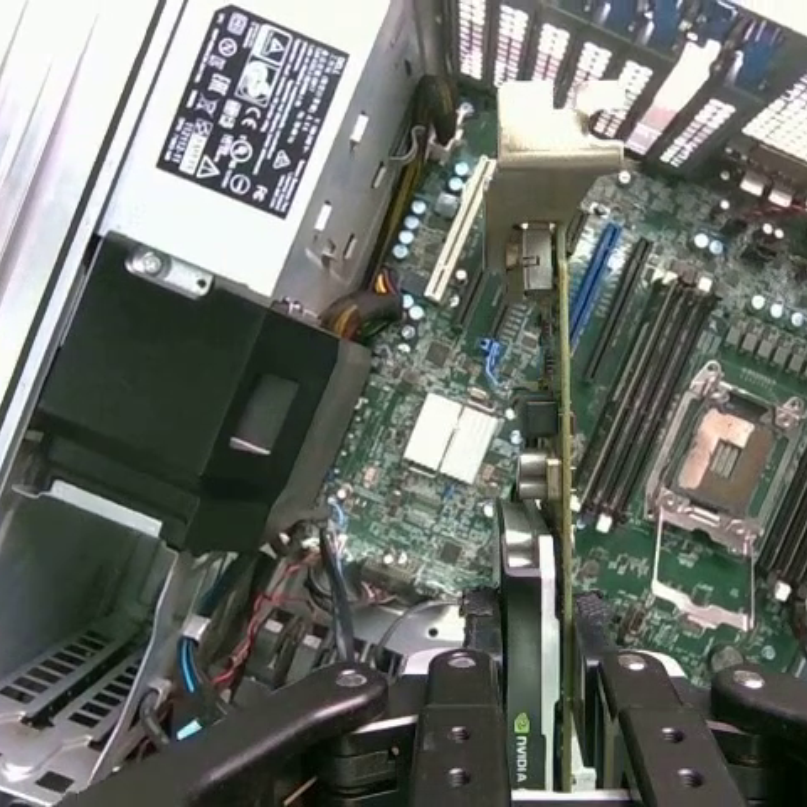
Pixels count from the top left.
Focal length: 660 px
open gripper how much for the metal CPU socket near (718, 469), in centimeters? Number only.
7.5

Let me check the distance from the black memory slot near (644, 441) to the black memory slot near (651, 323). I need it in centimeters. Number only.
7.1

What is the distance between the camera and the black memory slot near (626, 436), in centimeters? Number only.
39.1

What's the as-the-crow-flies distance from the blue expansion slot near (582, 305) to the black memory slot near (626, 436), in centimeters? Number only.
8.1

